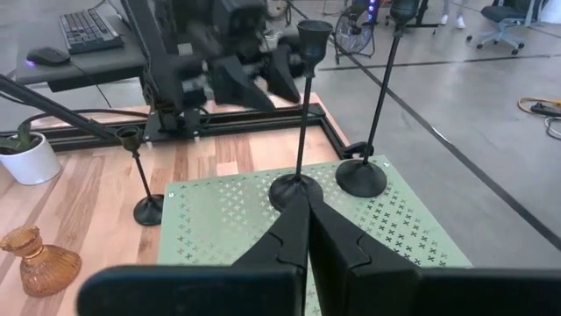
displacement to the amber candle stick holder at 51,264, fingertip origin, gripper axes 32.4 centimetres to the left / 21.4 centimetres down / 21.6 centimetres forward
